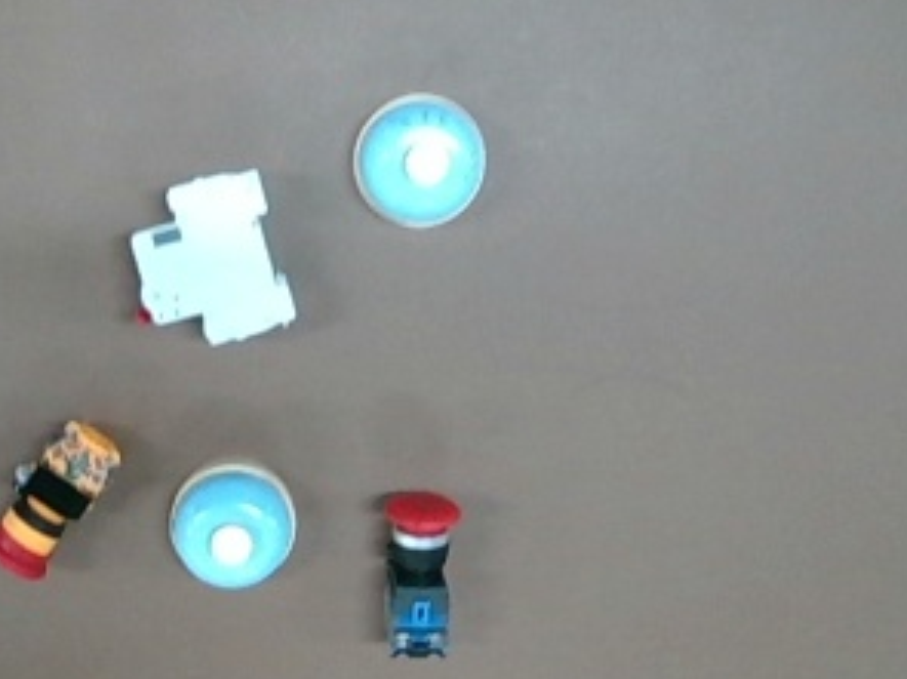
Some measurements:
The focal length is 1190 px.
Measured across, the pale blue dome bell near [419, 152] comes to 6.2 cm.
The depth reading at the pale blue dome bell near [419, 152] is 55.5 cm.
